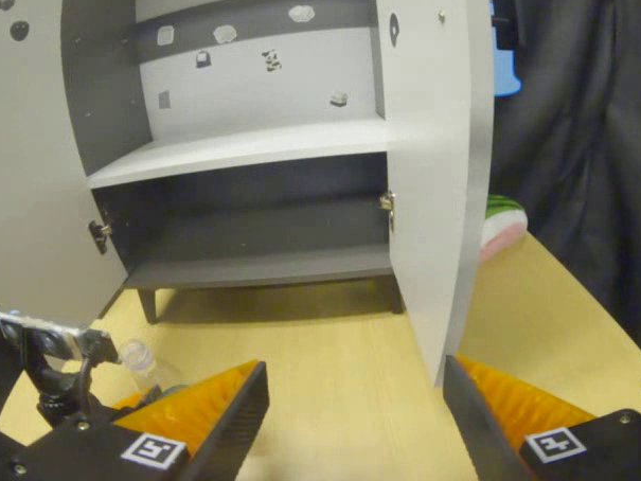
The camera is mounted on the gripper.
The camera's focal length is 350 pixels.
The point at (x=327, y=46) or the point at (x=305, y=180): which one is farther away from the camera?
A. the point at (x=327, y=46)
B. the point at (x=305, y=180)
B. the point at (x=305, y=180)
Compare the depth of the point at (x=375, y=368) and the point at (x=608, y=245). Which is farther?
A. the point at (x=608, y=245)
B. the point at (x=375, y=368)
A. the point at (x=608, y=245)
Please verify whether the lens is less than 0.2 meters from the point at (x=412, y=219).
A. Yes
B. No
B. No
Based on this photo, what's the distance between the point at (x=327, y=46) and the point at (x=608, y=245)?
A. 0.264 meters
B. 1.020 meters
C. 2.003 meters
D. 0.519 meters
B. 1.020 meters
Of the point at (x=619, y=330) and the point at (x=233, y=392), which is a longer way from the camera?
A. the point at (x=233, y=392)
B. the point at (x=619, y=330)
B. the point at (x=619, y=330)
